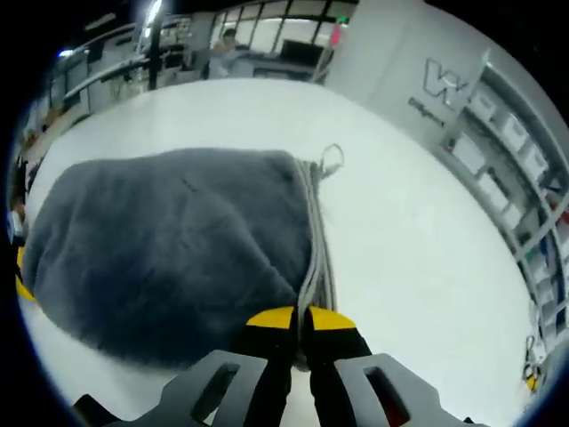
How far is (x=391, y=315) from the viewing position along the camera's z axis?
0.142 m

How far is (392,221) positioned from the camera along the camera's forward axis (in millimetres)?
226

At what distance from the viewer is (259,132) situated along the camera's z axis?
27.3 centimetres

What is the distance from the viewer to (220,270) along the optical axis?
11.1 centimetres

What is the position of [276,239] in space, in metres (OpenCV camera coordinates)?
(-0.014, 0.012, 0.130)

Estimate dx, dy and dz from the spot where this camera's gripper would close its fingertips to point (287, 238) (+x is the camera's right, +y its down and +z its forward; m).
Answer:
(-0.018, -0.044, 0.005)

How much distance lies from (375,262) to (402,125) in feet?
8.066

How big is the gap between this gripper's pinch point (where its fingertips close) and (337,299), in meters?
0.027

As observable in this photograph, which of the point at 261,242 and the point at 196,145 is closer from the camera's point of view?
the point at 261,242

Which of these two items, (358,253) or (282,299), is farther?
(358,253)

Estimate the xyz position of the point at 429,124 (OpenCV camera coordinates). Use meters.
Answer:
(1.600, -1.180, 1.624)

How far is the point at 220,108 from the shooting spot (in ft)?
1.015

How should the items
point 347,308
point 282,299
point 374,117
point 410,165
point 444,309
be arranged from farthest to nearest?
point 374,117 > point 410,165 > point 444,309 > point 347,308 > point 282,299

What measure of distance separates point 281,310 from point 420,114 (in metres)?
2.550

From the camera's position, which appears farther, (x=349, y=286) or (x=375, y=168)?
(x=375, y=168)

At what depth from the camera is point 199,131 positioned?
239mm

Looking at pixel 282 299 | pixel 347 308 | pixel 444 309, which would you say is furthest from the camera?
pixel 444 309

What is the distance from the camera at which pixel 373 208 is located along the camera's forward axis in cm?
22.9

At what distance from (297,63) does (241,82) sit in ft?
6.437

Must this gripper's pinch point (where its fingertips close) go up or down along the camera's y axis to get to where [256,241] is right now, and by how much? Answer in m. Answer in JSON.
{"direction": "up", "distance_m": 0.042}

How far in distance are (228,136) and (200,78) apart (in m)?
3.188

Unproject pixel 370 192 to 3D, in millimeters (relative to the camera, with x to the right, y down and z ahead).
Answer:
(104, -42, 251)

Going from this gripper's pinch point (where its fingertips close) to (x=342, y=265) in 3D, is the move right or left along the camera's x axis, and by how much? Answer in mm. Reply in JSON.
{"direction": "right", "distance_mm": 30}

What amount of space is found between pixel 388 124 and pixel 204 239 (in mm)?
827

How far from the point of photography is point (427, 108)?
1540mm

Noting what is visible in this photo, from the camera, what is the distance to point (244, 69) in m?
1.501

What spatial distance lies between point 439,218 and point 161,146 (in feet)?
1.559
